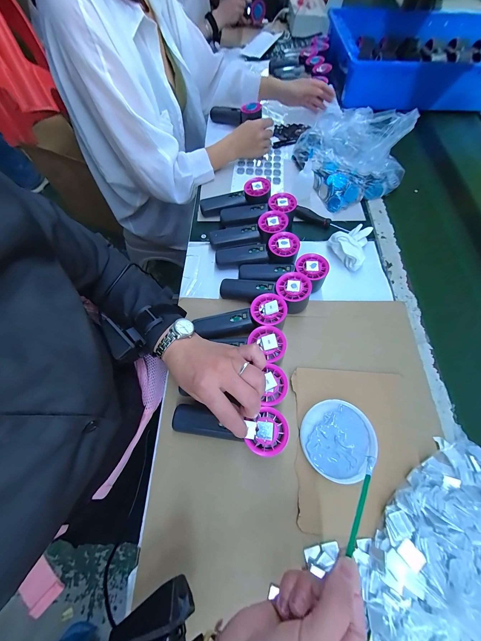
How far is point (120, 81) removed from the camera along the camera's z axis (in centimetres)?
41.0

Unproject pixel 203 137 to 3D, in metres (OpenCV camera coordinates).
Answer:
(-0.113, -0.567, 0.717)

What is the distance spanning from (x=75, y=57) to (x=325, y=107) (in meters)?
0.620

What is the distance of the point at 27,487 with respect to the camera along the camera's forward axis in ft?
0.555

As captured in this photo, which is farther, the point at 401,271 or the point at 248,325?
the point at 401,271

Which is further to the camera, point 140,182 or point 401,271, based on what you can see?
point 140,182

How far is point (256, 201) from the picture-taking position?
0.495 metres

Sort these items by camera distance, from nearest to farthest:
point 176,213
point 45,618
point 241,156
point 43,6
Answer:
point 43,6 < point 241,156 < point 176,213 < point 45,618

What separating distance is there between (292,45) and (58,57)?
92.2cm

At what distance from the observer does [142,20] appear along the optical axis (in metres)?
0.420

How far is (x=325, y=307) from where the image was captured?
425 mm

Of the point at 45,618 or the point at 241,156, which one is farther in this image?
the point at 45,618

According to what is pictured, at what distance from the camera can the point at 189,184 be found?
20.80 inches

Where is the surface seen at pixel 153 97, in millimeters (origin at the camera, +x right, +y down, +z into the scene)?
(-178, -457, 474)

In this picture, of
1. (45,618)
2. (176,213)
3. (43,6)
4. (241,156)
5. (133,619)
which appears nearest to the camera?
(133,619)

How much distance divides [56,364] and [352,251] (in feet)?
1.547

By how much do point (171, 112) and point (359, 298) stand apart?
0.588m

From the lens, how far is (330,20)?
79.0 centimetres

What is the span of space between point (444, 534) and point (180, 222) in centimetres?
80.8

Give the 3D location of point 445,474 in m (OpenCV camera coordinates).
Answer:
(0.273, 0.204, 0.310)

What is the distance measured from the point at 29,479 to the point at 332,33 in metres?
1.308

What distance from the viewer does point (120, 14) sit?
39.0 cm

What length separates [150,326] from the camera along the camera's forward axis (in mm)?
313
